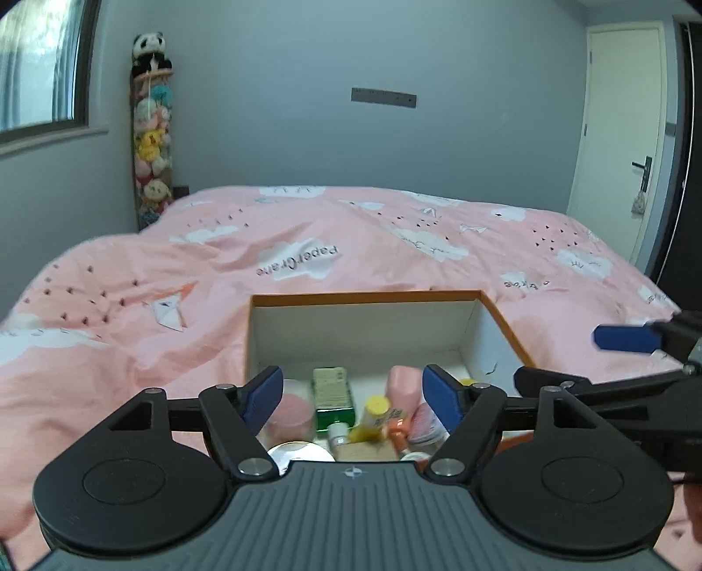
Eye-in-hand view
| the green bottle - width | 4.4 centimeters. |
| further back: the orange-rimmed cardboard box or the pink duvet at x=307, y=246 | The pink duvet. |
| distance between the green bottle at x=334, y=398 and the yellow tube at x=373, y=417 | 7.8 centimeters. |
